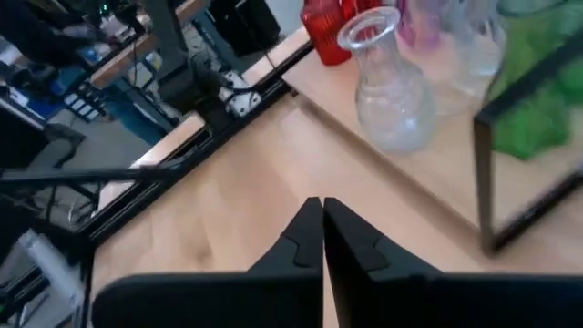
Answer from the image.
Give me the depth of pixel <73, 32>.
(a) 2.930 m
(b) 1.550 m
(b) 1.550 m
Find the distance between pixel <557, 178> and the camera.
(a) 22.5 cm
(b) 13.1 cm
(a) 22.5 cm
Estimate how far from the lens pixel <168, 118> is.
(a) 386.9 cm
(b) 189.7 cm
(b) 189.7 cm
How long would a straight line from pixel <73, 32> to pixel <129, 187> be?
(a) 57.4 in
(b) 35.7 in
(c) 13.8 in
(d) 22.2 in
(a) 57.4 in
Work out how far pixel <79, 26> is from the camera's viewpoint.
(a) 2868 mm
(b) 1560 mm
(b) 1560 mm
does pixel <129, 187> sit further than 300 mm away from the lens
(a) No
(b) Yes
(b) Yes
